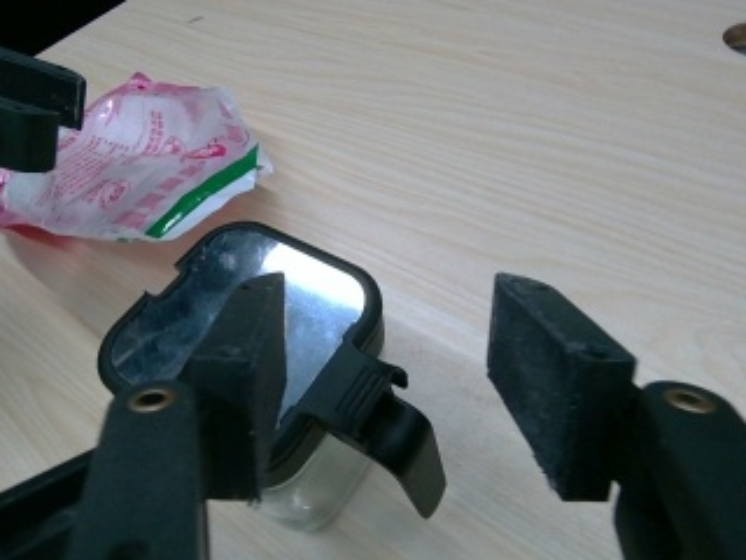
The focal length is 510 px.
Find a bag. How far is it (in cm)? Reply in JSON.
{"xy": [134, 164], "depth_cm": 28.1}
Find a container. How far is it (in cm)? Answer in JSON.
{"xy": [318, 297], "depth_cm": 15.9}
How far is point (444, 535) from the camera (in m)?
0.19
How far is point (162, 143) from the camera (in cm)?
29.7
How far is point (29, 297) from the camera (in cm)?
29.4
